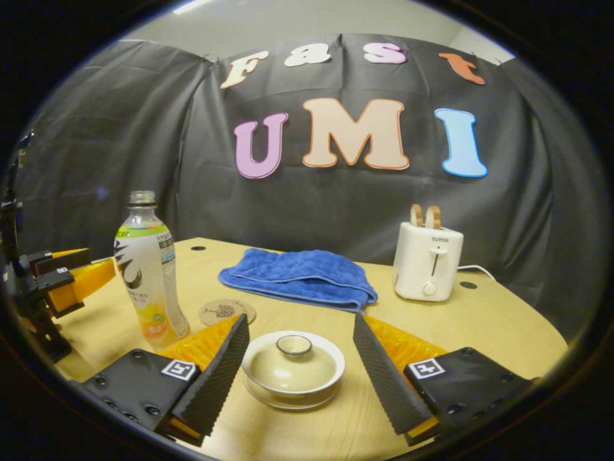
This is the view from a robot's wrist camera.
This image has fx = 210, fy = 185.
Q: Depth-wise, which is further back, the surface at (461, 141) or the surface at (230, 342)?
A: The surface at (461, 141).
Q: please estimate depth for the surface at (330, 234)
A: 72.4 cm.
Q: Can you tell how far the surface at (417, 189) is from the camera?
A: 59.1 cm.
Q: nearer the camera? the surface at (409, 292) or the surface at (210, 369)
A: The surface at (210, 369).
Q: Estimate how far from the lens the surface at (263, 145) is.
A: 76.4 cm.
